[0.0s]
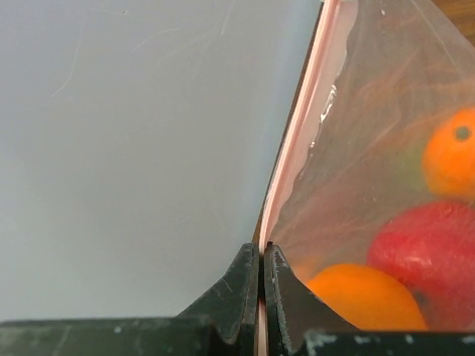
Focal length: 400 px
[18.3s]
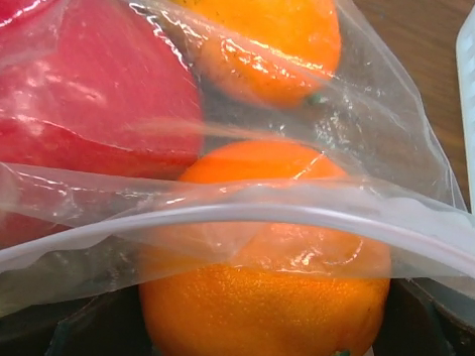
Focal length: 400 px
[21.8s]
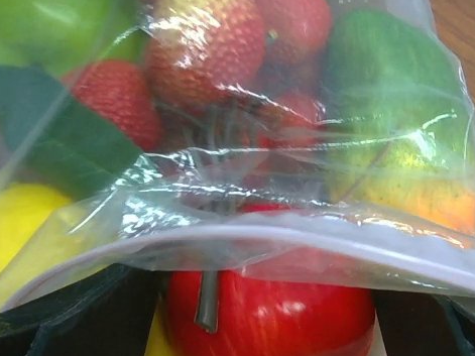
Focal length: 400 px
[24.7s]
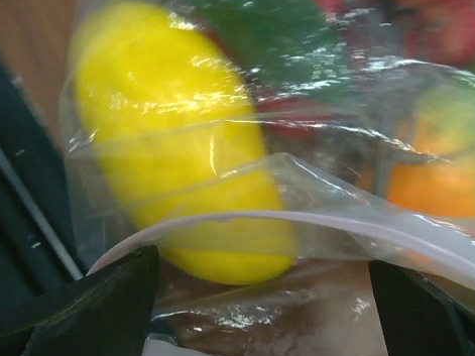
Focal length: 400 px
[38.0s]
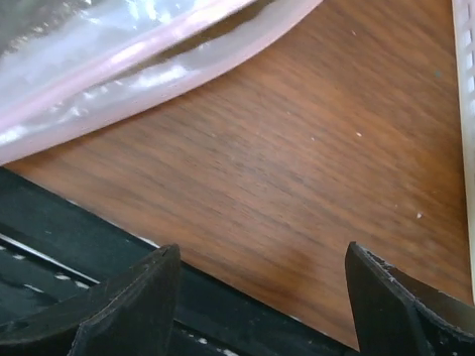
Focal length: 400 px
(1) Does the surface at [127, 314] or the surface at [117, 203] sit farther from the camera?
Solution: the surface at [117, 203]
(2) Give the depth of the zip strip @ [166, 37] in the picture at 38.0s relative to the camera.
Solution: 14.6 cm
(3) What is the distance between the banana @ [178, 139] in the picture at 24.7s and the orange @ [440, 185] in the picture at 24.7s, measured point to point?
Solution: 11.6 cm
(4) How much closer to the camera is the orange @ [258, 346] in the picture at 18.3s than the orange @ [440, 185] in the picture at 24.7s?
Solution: 7.9 cm
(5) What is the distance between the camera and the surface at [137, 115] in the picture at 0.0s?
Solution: 49.7 cm
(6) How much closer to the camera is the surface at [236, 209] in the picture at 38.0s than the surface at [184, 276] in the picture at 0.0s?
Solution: 41.1 cm
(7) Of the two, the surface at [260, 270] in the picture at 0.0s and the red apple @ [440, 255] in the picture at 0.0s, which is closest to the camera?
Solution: the surface at [260, 270] in the picture at 0.0s
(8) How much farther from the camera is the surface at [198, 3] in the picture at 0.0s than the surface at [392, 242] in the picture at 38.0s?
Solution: 33.3 cm
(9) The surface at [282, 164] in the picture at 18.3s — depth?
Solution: 10.3 cm
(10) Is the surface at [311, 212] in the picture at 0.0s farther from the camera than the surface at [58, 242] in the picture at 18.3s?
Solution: yep
